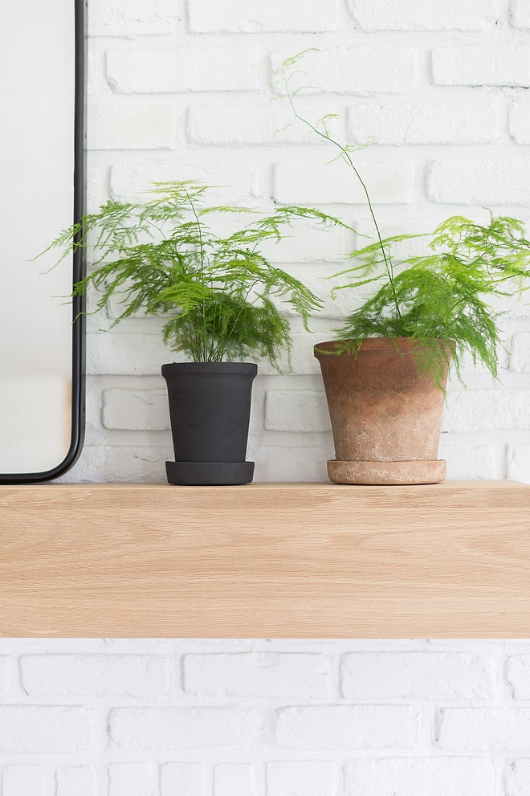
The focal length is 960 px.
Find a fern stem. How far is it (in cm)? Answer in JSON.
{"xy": [358, 175], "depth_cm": 131.5}
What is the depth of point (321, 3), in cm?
134.2
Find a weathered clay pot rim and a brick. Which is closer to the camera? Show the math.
Weathered clay pot rim: at (373, 345), depth ≈ 117.4 cm
Brick: at (256, 124), depth ≈ 134.1 cm
Comparison: 117.4 < 134.1
Closer: weathered clay pot rim
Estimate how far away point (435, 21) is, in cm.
134.0
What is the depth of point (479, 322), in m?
1.189
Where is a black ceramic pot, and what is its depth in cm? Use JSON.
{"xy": [209, 422], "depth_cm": 119.1}
